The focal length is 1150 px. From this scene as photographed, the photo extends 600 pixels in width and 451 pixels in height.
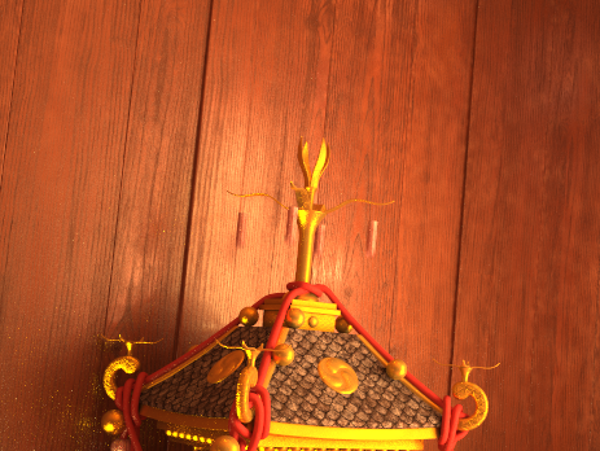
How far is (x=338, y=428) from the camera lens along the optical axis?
2.19 metres

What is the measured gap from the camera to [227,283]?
269cm

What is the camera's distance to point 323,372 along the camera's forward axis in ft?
7.43

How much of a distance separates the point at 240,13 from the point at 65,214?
643 millimetres

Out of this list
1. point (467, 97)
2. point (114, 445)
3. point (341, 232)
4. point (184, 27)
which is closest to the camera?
point (114, 445)

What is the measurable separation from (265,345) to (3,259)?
0.57m

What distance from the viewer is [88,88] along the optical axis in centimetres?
255

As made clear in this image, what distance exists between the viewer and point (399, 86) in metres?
3.01

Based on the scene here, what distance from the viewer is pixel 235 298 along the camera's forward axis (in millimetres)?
2710

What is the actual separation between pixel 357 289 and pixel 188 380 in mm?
641

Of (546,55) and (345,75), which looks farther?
(546,55)

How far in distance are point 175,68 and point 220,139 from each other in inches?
7.5

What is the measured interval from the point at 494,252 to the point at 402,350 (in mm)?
411

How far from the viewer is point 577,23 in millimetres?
3385

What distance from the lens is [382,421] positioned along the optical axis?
2238 millimetres

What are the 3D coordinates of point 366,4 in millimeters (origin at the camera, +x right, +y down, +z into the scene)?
(171, -570, 2961)

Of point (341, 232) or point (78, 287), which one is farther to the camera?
point (341, 232)

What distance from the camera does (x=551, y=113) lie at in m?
3.31

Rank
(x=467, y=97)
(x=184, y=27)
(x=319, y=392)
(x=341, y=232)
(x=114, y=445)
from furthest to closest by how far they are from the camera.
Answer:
(x=467, y=97)
(x=341, y=232)
(x=184, y=27)
(x=114, y=445)
(x=319, y=392)

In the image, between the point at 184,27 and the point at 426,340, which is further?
the point at 426,340

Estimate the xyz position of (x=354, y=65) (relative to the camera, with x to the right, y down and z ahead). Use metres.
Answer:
(0.14, -0.41, 2.93)

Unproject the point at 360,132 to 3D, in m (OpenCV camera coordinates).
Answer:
(0.16, -0.24, 2.93)

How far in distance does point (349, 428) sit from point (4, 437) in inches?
28.4
